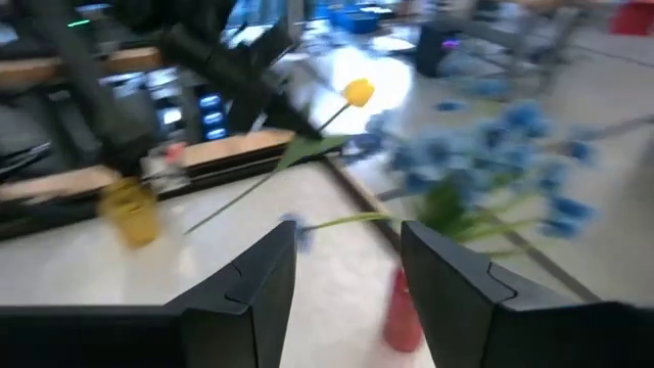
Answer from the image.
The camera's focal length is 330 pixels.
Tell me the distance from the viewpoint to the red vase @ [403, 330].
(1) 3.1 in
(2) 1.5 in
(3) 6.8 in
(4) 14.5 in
(4)
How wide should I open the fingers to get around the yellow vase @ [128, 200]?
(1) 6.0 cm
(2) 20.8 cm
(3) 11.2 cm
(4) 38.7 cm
(3)
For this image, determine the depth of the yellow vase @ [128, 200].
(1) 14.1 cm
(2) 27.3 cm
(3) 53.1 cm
(3)
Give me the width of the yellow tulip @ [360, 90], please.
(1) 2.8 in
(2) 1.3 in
(2)
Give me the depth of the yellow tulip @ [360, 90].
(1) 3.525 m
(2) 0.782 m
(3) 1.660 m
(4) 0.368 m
(4)
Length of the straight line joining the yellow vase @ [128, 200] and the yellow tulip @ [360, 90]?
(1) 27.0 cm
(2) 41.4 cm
(2)
